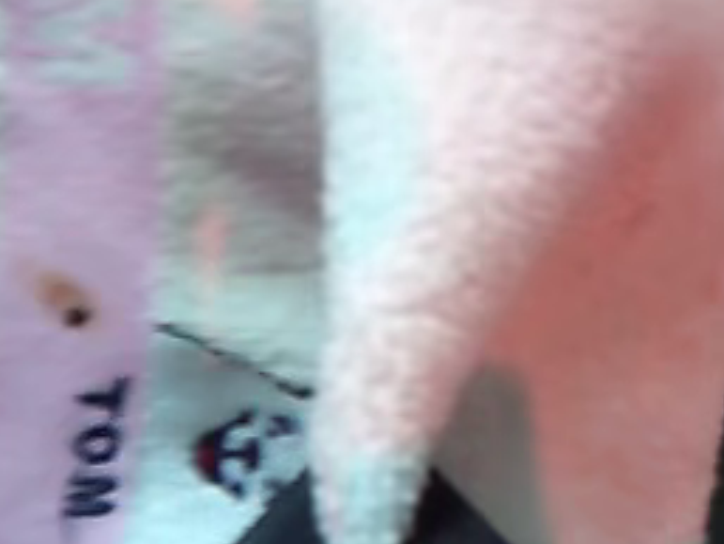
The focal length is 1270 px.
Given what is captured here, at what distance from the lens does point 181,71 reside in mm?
179

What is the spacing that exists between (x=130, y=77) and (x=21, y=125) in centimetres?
1.7

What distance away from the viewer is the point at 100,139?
178 mm

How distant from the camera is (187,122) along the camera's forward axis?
17.8 cm

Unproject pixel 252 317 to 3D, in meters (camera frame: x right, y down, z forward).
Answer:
(-0.015, 0.006, 0.176)

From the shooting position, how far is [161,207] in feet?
0.58

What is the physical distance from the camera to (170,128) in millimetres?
178

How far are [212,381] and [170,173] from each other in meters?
0.03

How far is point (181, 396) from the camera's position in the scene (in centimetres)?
17.4

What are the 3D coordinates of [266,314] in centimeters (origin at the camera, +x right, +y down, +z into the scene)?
(-1.3, 0.6, 17.6)

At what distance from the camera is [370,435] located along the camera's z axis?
0.11 metres

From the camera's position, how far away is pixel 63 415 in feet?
0.56
